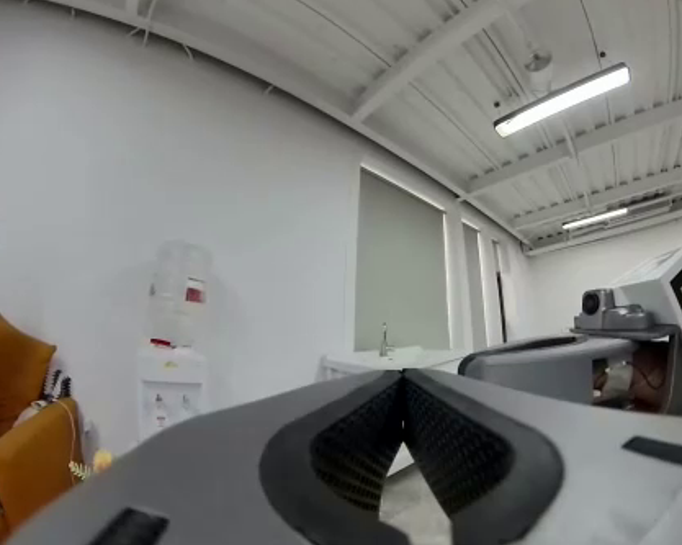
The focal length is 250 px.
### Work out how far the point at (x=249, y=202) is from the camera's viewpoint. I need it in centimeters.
156.1 centimeters from the camera.

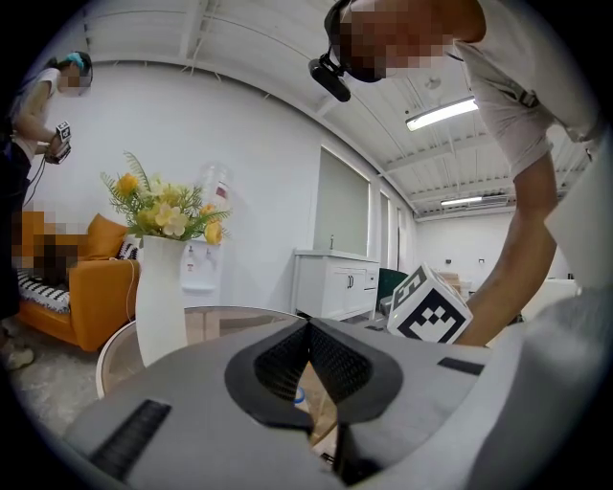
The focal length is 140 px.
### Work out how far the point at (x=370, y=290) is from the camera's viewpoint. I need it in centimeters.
159.4 centimeters from the camera.

